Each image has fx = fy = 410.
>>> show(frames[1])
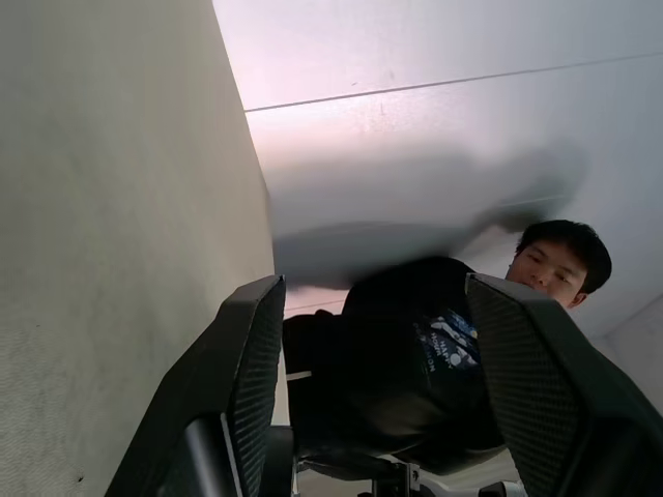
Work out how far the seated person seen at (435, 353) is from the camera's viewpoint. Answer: About 82.2cm from the camera.
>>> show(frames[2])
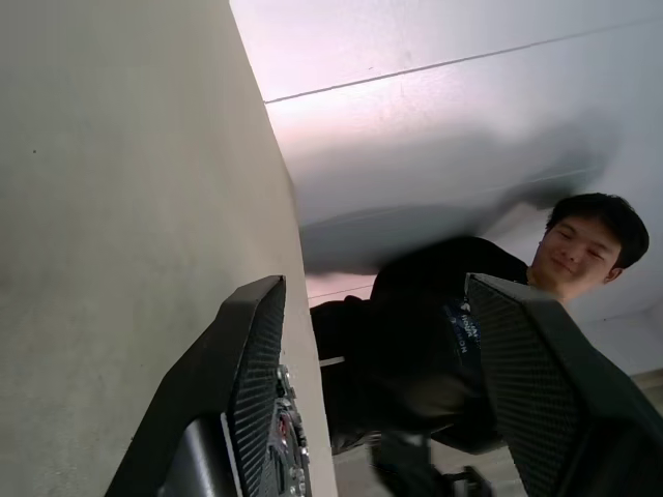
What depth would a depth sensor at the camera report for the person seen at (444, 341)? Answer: Around 84.0cm.
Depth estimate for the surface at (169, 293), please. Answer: Somewhere near 18.7cm.
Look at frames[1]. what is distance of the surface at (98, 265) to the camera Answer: That's 15.3cm.
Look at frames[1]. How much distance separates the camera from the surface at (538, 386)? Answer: Roughly 7.1cm.
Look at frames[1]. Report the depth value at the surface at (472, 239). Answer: Looks like 104.0cm.
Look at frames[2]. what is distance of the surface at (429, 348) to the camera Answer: The depth is 84.4cm.
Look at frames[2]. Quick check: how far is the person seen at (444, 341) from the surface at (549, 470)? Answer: My estimate is 81.3cm.
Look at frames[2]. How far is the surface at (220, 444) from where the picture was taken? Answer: Roughly 6.1cm.
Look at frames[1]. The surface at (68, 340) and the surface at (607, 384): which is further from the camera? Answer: Looks like the surface at (68, 340).
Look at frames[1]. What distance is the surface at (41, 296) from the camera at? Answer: It's 11.8cm away.
